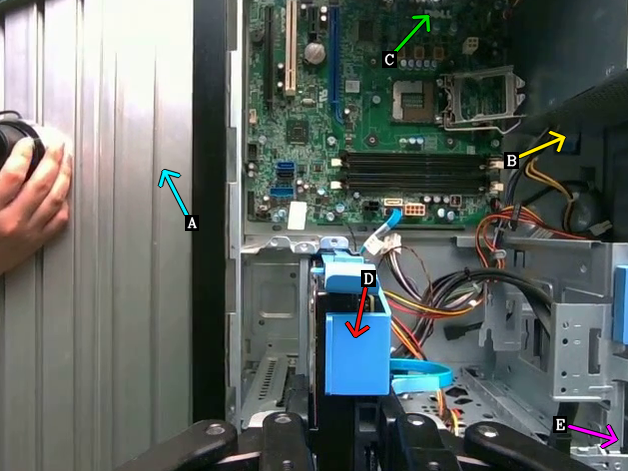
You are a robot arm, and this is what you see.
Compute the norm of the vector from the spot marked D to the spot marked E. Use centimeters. 22.9 centimetres
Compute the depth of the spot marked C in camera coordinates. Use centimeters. 37.5 centimetres
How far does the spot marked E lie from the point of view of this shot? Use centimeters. 23.8 centimetres
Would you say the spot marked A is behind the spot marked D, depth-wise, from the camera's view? yes
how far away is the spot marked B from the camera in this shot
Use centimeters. 38.8 centimetres
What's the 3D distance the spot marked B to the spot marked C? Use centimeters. 17.8 centimetres
